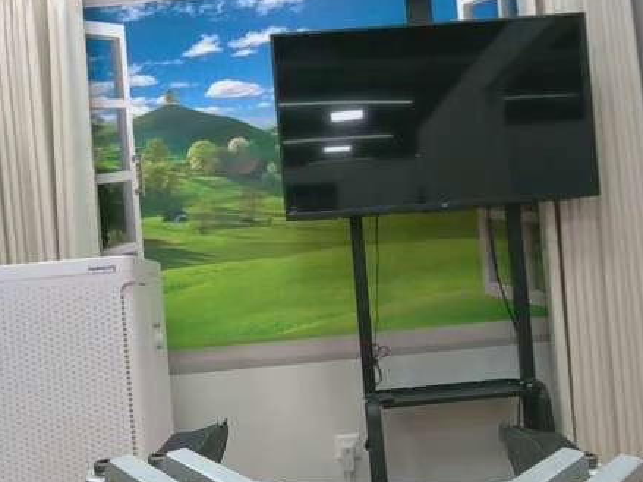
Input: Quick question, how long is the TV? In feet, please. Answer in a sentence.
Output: The actual length of the TV is close to 3.1 feet.
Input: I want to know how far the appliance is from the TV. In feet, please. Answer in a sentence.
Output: The actual distance between the appliance and the TV is close to 4.7 feet.
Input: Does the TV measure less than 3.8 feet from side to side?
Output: Yes
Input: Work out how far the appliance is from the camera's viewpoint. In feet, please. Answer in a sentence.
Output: From the viewpoint of this photo, the appliance is 4.7 feet away.
